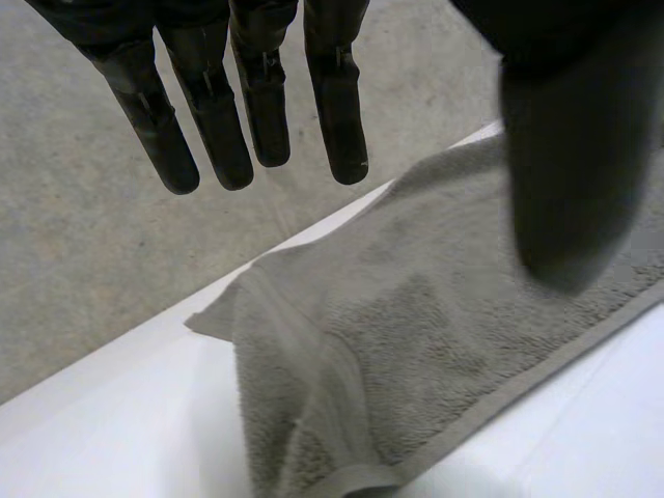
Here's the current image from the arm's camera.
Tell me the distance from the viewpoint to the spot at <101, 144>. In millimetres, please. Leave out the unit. 545
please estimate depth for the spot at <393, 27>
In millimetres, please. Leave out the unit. 787
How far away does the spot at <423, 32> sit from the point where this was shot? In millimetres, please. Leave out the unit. 828
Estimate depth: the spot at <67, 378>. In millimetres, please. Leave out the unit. 496
